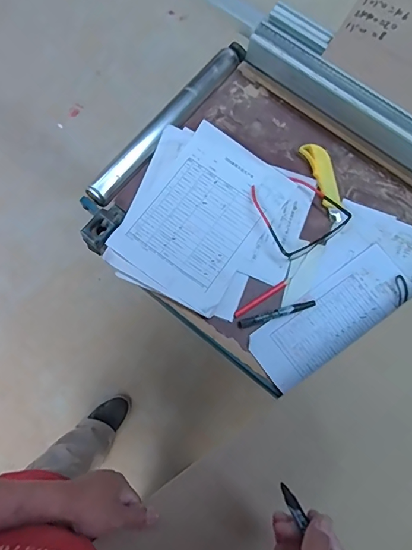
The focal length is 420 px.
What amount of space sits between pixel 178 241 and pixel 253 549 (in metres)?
0.479

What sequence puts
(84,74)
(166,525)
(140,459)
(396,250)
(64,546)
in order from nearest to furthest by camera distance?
(64,546) < (166,525) < (396,250) < (140,459) < (84,74)

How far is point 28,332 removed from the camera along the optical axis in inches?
60.16

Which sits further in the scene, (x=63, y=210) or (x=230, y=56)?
(x=63, y=210)

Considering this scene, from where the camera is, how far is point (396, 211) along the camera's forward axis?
78.9 centimetres

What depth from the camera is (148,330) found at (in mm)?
1521

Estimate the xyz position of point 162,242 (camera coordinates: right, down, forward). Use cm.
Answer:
(-7.6, -5.6, 72.9)

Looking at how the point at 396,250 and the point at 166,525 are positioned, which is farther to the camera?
the point at 396,250

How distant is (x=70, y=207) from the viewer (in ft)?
5.405

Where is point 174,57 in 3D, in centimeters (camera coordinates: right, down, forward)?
(-14.3, -98.4, 189.0)

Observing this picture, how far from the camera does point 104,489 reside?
545mm

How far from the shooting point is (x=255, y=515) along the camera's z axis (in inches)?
24.94

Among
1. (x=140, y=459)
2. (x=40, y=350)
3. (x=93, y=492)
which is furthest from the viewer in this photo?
(x=40, y=350)

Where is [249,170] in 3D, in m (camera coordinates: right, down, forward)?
(0.080, -0.192, 0.782)

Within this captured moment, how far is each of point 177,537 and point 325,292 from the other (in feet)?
1.508

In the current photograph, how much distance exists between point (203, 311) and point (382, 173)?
42.8cm

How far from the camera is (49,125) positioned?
1.765m

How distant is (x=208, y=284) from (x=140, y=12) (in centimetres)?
181.9

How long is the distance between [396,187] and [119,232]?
51.5cm

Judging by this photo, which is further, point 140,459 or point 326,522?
point 140,459

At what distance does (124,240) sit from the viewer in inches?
28.23

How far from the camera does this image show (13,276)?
5.241 feet

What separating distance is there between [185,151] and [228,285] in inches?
10.21
